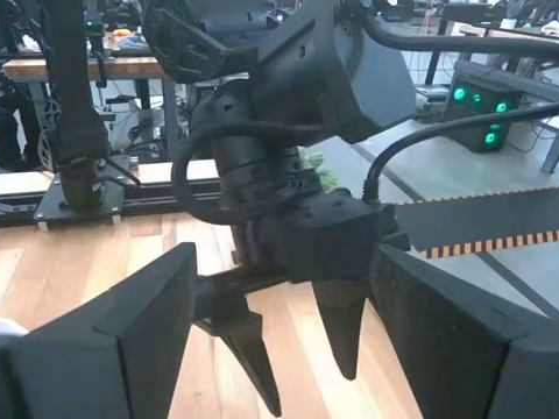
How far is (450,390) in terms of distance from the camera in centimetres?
7.7

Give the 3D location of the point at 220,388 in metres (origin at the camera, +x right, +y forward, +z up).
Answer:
(-0.056, 0.351, -0.169)

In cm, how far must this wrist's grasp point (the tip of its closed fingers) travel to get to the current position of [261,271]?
13.1

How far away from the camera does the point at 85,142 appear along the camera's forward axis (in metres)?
0.50

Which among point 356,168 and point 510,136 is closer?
point 356,168

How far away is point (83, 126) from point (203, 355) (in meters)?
0.34

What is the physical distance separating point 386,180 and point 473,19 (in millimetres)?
2018

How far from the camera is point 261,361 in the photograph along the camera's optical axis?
23.9 cm

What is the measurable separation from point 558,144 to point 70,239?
3477mm

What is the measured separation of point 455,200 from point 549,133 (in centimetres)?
171.2

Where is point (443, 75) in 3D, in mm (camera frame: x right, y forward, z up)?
(1854, 4431, 1535)

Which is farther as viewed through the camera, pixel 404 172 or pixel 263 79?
pixel 404 172

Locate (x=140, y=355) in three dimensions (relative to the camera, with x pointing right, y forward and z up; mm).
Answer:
(-25, 66, -26)

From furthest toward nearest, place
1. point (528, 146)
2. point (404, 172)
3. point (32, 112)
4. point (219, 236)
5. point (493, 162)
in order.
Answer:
1. point (528, 146)
2. point (493, 162)
3. point (404, 172)
4. point (32, 112)
5. point (219, 236)

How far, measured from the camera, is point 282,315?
43.4 centimetres

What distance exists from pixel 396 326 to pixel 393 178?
9.111ft

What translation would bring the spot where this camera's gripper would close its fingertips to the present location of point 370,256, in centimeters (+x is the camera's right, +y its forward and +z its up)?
(4.8, 9.8, -0.8)

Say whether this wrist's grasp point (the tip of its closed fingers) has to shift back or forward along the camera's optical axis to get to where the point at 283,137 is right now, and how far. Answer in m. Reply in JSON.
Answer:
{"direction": "forward", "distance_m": 0.107}

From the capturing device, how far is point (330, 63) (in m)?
0.18

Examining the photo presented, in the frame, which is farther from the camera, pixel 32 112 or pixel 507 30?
pixel 507 30

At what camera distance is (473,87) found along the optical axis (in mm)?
3282

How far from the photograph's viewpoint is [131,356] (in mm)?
61

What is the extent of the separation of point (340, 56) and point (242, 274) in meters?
0.14

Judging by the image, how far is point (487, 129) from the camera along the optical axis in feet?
10.57

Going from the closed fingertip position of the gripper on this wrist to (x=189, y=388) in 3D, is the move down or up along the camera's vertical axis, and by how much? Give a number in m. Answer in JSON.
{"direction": "down", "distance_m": 0.151}

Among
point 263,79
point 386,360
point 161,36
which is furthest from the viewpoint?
point 386,360

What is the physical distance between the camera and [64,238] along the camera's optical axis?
0.53 metres
